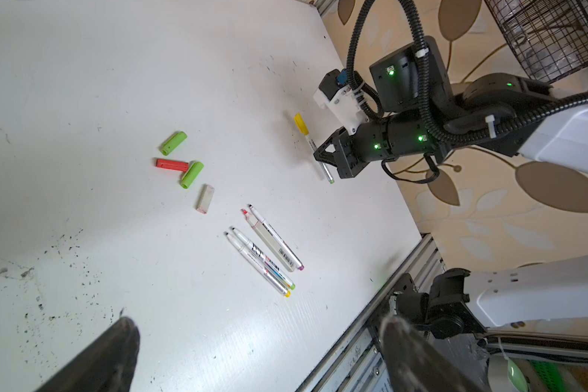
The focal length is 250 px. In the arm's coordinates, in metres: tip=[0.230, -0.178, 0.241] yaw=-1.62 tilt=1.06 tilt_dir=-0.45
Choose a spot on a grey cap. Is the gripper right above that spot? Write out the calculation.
Grey cap: at (205, 198)
Going straight down, the gripper lands at: (140, 327)
Offset right in the picture ~ 0.053 m
Offset up in the picture ~ 0.146 m
Picture right, in the arm's axes = (cos(yaw), sin(yaw)) = (cos(-1.62), sin(-1.62)) = (-0.049, -0.999)
Picture up, in the arm's axes = (-sin(yaw), cos(yaw)) = (0.999, -0.049)
Move = offset right * picture right + offset up * picture up = 0.053 * (-0.049, -0.999) + 0.146 * (0.999, -0.049) = (0.143, -0.060) m
Target = tip + move = (0.230, -0.178) + (0.143, -0.060) = (0.373, -0.238) m
Length of the move = sqrt(0.143**2 + (-0.060)**2) = 0.155 m
Lined up (within 0.02 m)? 0.155 >= 0.02, so no
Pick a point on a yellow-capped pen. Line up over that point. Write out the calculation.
Yellow-capped pen: at (310, 142)
Going straight down, the gripper lands at: (140, 327)
Offset right in the picture ~ 0.256 m
Offset up in the picture ~ 0.310 m
Picture right, in the arm's axes = (cos(yaw), sin(yaw)) = (cos(-1.62), sin(-1.62)) = (-0.049, -0.999)
Picture up, in the arm's axes = (-sin(yaw), cos(yaw)) = (0.999, -0.049)
Move = offset right * picture right + offset up * picture up = 0.256 * (-0.049, -0.999) + 0.310 * (0.999, -0.049) = (0.297, -0.271) m
Target = tip + move = (0.230, -0.178) + (0.297, -0.271) = (0.527, -0.449) m
Length of the move = sqrt(0.297**2 + (-0.271)**2) = 0.402 m
Lined up before moving (within 0.02 m)? 0.402 >= 0.02, so no
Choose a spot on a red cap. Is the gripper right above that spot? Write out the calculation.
Red cap: at (171, 164)
Going straight down, the gripper lands at: (140, 327)
Offset right in the picture ~ 0.000 m
Offset up in the picture ~ 0.175 m
Picture right, in the arm's axes = (cos(yaw), sin(yaw)) = (cos(-1.62), sin(-1.62)) = (-0.049, -0.999)
Picture up, in the arm's axes = (-sin(yaw), cos(yaw)) = (0.999, -0.049)
Move = offset right * picture right + offset up * picture up = 0.000 * (-0.049, -0.999) + 0.175 * (0.999, -0.049) = (0.175, -0.009) m
Target = tip + move = (0.230, -0.178) + (0.175, -0.009) = (0.405, -0.187) m
Length of the move = sqrt(0.175**2 + (-0.009)**2) = 0.175 m
Lined up (within 0.02 m)? 0.175 >= 0.02, so no
